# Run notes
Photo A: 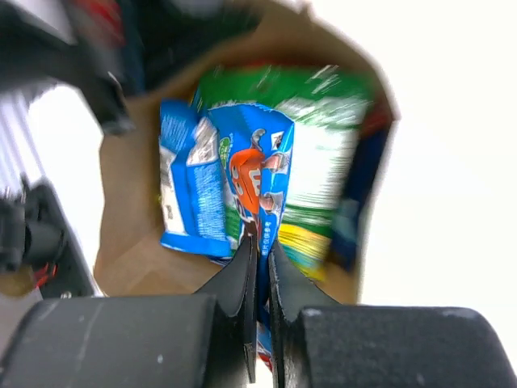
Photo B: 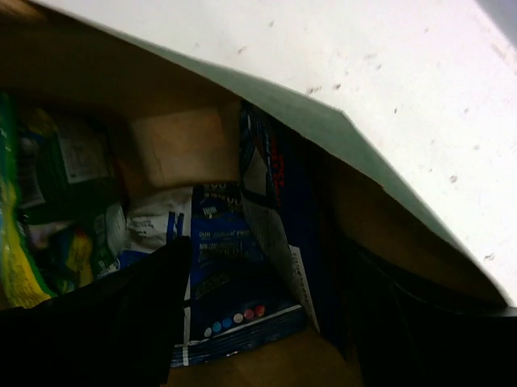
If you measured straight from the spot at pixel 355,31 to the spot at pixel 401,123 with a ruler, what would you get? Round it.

5 inches.

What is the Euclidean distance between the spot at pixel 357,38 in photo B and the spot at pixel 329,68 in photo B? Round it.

2 inches.

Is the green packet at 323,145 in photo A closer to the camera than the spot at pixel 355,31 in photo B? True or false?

True.

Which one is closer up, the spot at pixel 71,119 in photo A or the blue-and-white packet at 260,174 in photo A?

The blue-and-white packet at 260,174 in photo A.

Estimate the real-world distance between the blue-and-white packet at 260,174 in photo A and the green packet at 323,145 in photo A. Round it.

5 inches.

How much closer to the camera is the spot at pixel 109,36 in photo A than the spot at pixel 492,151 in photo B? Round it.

10 inches.

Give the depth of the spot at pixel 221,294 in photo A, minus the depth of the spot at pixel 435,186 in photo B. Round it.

-10 inches.

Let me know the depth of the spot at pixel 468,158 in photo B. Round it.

14 inches.

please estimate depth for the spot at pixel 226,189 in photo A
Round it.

10 inches.

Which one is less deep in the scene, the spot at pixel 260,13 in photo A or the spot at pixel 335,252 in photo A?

The spot at pixel 260,13 in photo A.

